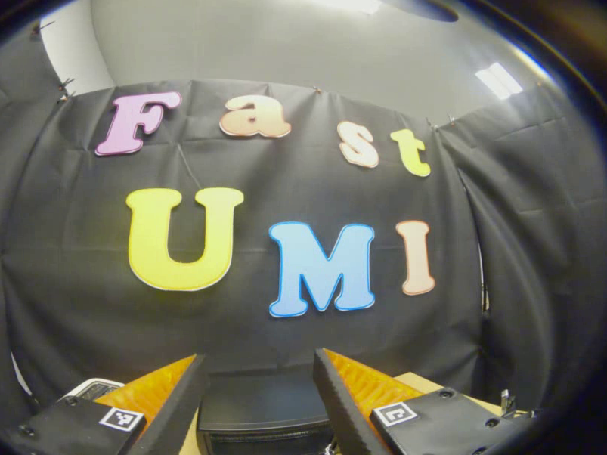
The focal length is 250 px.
The camera sees the electric oven located at column 264, row 418 at a depth of 311 mm.
The camera sees the spot at pixel column 54, row 221 at a depth of 459 mm.
The camera sees the spot at pixel column 233, row 292 at a depth of 637 mm.
The camera sees the spot at pixel column 376, row 270 at a depth of 810 mm.
The camera sees the spot at pixel column 132, row 281 at a depth of 533 mm.
The camera sees the spot at pixel column 336, row 175 at a depth of 837 mm.
Looking at the spot at pixel column 419, row 187 and the spot at pixel column 80, row 388, what sits nearer the lens is the spot at pixel column 80, row 388.
